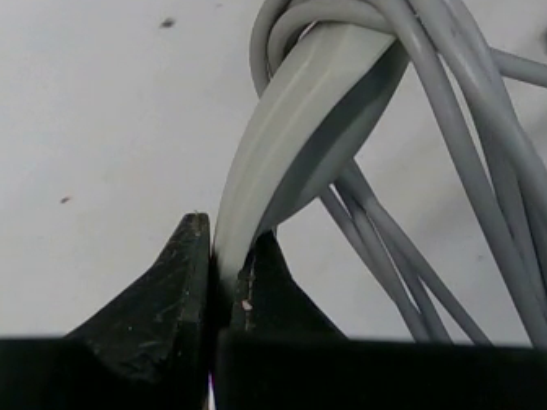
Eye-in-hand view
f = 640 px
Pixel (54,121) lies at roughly 52.4 centimeters from the camera.
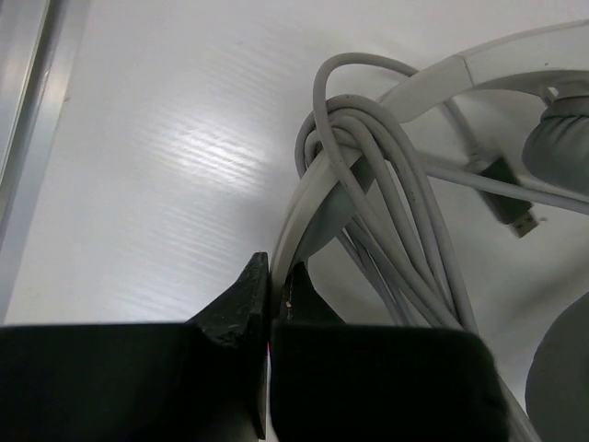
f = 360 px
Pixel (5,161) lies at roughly 18.2 centimeters from the camera.
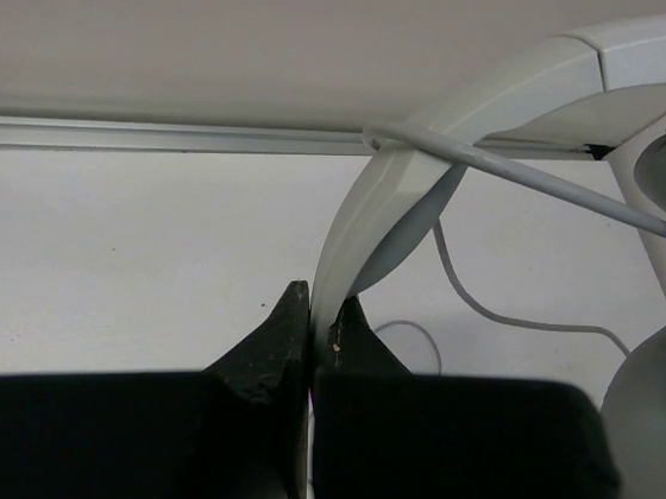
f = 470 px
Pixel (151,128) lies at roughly 62.4 centimeters from the camera.
